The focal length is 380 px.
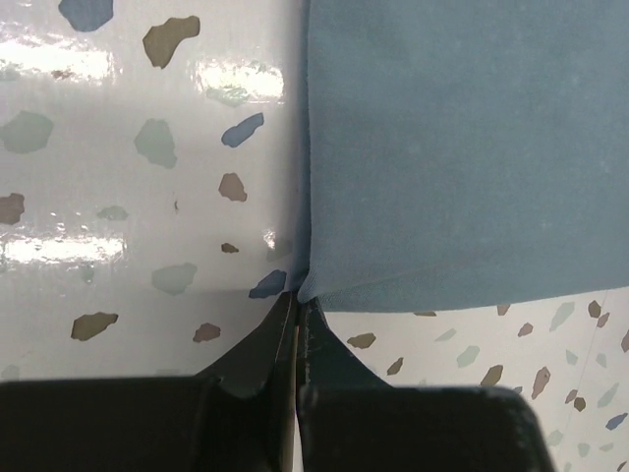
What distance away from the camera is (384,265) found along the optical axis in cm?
15.5

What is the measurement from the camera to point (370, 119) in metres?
0.140

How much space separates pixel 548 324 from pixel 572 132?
0.104 meters

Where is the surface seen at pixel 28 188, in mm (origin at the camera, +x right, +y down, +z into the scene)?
(-87, -15, 113)

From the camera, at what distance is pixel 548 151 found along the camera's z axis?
167 millimetres

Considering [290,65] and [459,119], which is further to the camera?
[459,119]

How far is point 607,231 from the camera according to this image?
0.189 m

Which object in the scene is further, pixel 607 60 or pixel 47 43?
pixel 607 60

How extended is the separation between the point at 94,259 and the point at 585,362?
0.266m

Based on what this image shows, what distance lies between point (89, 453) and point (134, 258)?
0.357 feet

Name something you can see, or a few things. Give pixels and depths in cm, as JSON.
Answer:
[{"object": "cloth", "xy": [461, 147], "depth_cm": 15.3}]

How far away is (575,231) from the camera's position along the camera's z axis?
0.183 metres

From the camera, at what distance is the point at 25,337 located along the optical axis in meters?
0.123

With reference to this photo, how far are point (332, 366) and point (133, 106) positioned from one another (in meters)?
0.097

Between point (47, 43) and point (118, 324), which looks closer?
point (47, 43)

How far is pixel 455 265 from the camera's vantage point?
0.545 ft

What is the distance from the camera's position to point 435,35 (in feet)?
0.458

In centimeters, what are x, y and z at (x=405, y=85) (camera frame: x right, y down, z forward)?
(3.1, -5.7, 14.0)
